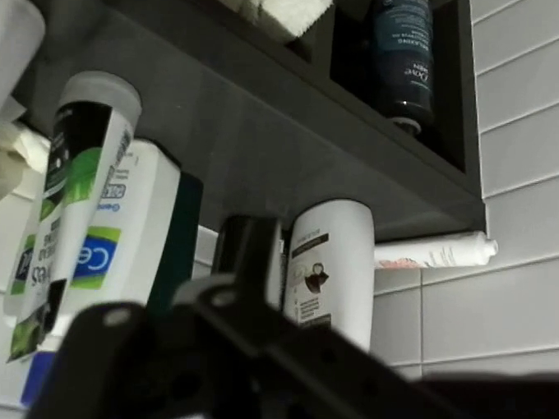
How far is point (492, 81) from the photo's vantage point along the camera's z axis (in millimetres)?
625

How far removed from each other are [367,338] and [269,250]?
13.29 inches

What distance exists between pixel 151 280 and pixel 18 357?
0.107 m

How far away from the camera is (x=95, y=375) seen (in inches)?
3.81

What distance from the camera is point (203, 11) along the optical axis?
0.373 m

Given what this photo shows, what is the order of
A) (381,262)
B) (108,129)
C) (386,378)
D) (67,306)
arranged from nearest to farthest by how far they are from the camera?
1. (386,378)
2. (108,129)
3. (67,306)
4. (381,262)

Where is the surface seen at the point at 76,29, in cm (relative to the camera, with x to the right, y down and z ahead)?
(-11.3, -10.1, 34.3)

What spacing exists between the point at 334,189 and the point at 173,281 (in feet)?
0.467

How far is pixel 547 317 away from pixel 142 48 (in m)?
0.379

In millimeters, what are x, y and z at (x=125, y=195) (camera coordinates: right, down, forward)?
(-104, -10, 420)

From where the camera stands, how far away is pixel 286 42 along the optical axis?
0.465 m

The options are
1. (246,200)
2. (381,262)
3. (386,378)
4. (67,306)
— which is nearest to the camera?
(386,378)

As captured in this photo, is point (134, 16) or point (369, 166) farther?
point (369, 166)

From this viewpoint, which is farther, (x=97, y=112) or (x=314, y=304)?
(x=314, y=304)

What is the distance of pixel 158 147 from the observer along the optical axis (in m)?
0.444

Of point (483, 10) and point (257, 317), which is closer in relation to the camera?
point (257, 317)

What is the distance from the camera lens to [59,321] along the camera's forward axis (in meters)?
0.382

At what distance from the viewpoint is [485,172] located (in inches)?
23.19

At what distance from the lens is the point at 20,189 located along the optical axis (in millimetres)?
462

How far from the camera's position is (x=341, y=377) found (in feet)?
0.288

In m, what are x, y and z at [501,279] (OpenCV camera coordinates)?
(0.201, 0.064, 0.535)

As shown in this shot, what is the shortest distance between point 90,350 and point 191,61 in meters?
0.278

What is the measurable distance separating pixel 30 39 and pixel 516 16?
51.2 cm
